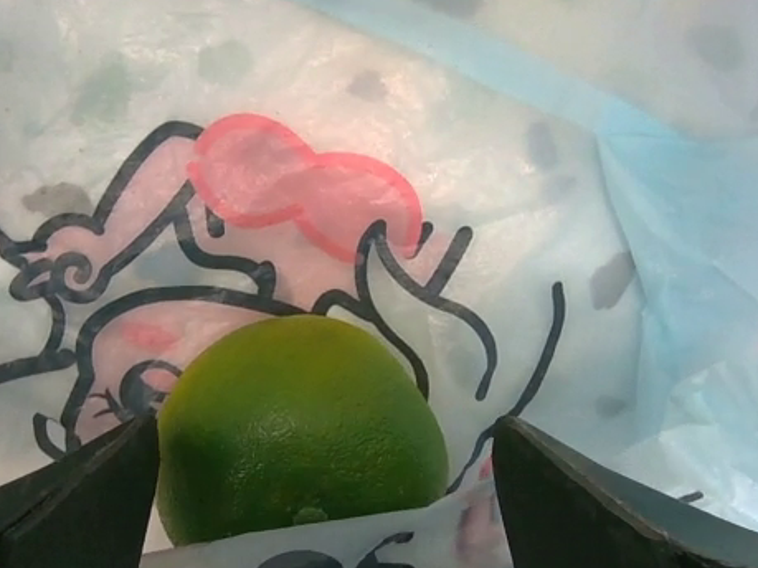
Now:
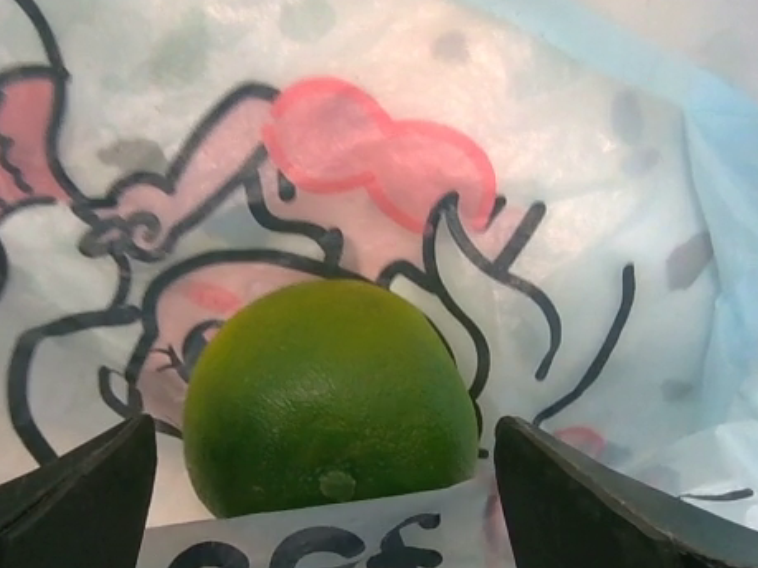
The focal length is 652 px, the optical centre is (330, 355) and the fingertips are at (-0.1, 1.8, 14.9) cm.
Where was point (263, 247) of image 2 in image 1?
[196, 283]
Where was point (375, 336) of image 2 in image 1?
[334, 367]
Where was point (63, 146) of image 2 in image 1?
out of view
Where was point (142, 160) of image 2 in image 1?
[68, 202]
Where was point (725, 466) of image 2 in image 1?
[673, 471]
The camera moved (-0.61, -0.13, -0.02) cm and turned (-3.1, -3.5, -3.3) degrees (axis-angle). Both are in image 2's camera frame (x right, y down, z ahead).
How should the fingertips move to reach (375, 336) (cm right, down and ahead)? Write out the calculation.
In image 1: (334, 367)
Lens distortion: small
Corrected for the turn = (334, 367) rotated by (3.1, 3.5, 3.3) degrees = (374, 333)
Parallax in y = 333 - 336 = -3 px, too small to triangulate
Estimated depth ≈ 15.2 cm
Right of the camera = (x - centre x) * depth / focal length = (375 - 330) * 15.2 / 652 = 1.0 cm
Down from the camera = (y - centre y) * depth / focal length = (336 - 355) * 15.2 / 652 = -0.4 cm
Offset = (right, down, depth) - fingertips = (1.0, -0.4, 15.2) - (-0.1, 1.8, 14.9) = (1.1, -2.2, 0.3) cm
If I closed now, would that point be between the fingertips? no
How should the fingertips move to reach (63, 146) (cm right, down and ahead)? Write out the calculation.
In image 1: out of view, so can't triangulate
Estimated depth ≈ 16.9 cm
Right of the camera = (x - centre x) * depth / focal length = (63 - 330) * 16.9 / 652 = -6.9 cm
Down from the camera = (y - centre y) * depth / focal length = (146 - 355) * 16.9 / 652 = -5.4 cm
Offset = (right, down, depth) - fingertips = (-6.9, -5.4, 16.9) - (-0.1, 1.8, 14.9) = (-6.8, -7.2, 2.0) cm
If I closed now, would that point be between the fingertips? no
